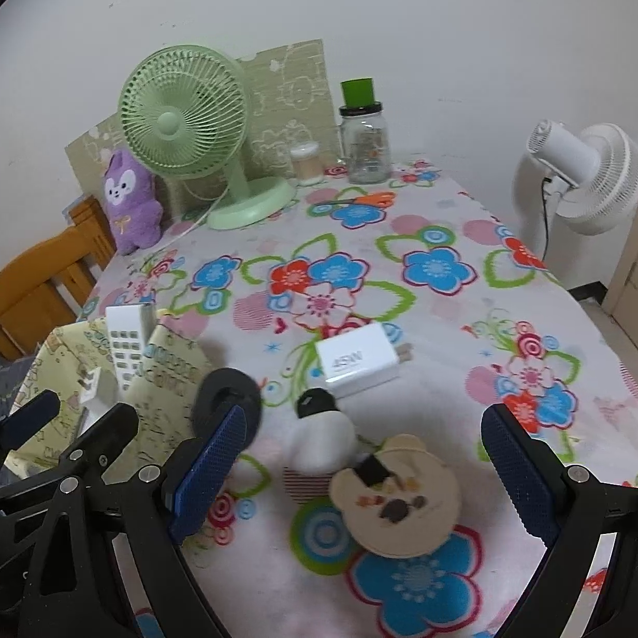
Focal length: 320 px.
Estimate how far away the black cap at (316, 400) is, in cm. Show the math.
True size ≈ 3.1 cm
Edge pixels: (295, 406), (333, 397)
Size in the image = sqrt((333 - 295)^2 + (406 - 397)^2) = 39 px
Distance from the camera = focal length * true size / size in the image = 320 * 3.1 / 39 = 25.4 cm
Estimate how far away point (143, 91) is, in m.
0.27
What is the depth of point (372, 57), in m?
0.46
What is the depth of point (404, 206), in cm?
44.3
